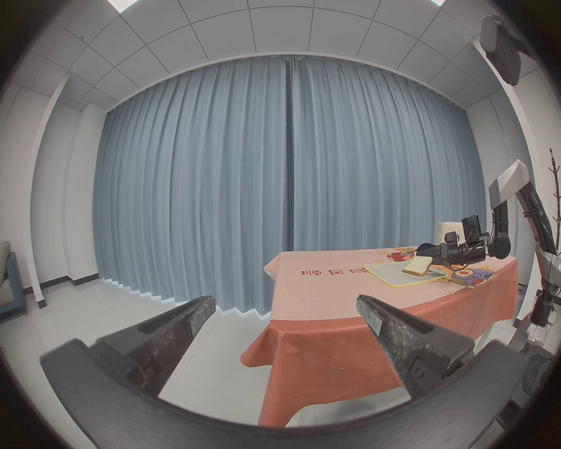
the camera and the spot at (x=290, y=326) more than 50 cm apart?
no
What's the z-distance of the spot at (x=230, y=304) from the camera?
about 135 cm
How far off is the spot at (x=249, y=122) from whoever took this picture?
about 127 cm
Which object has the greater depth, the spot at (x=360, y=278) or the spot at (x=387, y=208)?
the spot at (x=387, y=208)
